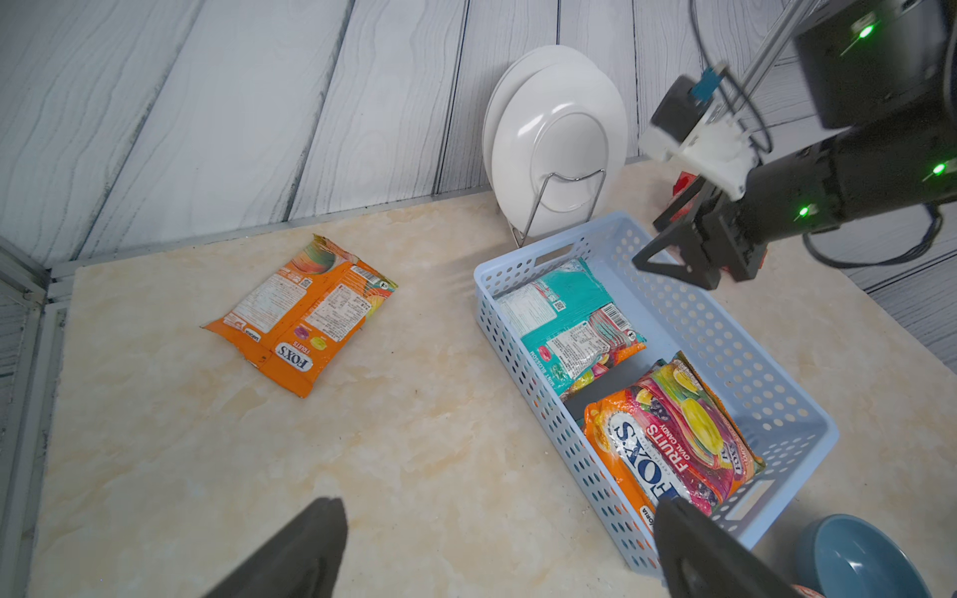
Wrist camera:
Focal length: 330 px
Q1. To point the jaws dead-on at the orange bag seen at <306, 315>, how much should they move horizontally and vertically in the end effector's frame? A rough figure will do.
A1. left by 8 inches, then down by 3 inches

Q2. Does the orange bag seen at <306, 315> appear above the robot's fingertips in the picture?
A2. yes

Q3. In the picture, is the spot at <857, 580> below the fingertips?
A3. yes

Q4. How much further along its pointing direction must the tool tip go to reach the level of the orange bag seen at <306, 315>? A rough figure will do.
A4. 11 inches

